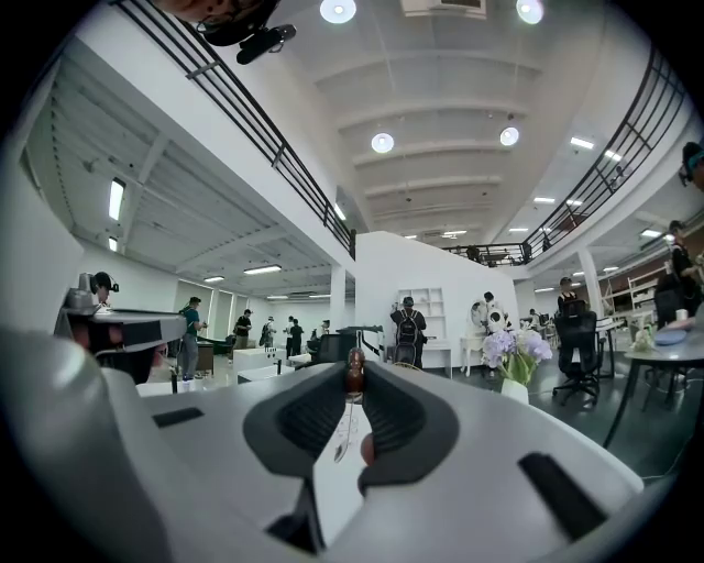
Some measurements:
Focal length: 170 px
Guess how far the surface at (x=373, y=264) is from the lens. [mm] 4600 mm
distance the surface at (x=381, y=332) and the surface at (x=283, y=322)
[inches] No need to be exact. 193 in
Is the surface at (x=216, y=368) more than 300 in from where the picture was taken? Nope
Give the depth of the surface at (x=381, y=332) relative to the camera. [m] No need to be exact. 3.77 m
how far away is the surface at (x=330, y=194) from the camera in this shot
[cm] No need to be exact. 417 cm
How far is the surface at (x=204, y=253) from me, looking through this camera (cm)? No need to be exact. 339 cm
